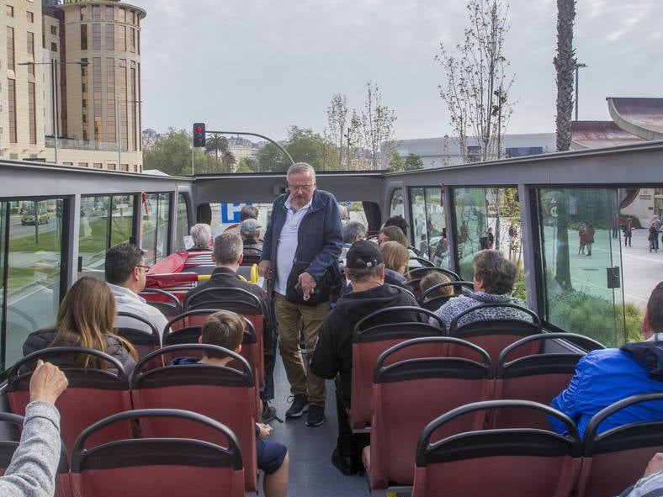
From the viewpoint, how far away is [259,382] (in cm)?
480

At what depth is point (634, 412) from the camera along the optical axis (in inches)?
104

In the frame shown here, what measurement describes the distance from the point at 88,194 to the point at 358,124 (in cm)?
2936

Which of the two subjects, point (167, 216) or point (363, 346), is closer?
point (363, 346)

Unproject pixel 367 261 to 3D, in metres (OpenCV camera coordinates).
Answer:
(0.22, 0.08, 4.47)

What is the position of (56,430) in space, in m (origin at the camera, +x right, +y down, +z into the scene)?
(-0.79, 0.52, 2.02)

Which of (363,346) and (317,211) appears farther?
(317,211)

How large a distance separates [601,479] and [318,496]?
2.18 metres

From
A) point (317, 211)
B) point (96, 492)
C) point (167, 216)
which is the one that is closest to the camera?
point (96, 492)

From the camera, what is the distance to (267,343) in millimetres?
5480

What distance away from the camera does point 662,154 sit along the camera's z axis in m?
4.14

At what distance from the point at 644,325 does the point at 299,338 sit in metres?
3.21

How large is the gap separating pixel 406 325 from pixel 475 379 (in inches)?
28.4

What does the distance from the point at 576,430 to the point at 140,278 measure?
340 centimetres

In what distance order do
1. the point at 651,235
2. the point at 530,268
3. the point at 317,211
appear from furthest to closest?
1. the point at 530,268
2. the point at 317,211
3. the point at 651,235

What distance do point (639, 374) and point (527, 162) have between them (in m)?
4.08

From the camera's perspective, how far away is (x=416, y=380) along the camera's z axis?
329cm

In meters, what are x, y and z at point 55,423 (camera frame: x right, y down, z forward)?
(-0.80, 0.50, 2.03)

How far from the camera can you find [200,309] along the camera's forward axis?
4666 millimetres

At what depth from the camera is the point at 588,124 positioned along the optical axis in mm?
40301

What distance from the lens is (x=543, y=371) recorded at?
3429 mm

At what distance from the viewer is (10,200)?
5008mm

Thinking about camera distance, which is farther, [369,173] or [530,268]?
[369,173]
